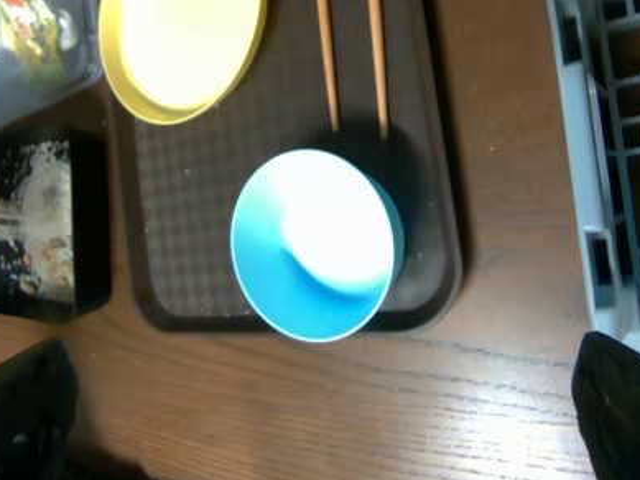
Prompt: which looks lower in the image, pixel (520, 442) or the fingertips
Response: pixel (520, 442)

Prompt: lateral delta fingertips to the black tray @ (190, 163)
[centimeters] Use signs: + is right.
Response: -10.6

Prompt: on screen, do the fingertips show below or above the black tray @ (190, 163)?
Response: below

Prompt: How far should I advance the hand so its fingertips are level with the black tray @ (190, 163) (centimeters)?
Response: 34.3

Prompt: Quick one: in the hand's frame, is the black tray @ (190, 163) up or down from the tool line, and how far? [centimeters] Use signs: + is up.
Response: -9.7

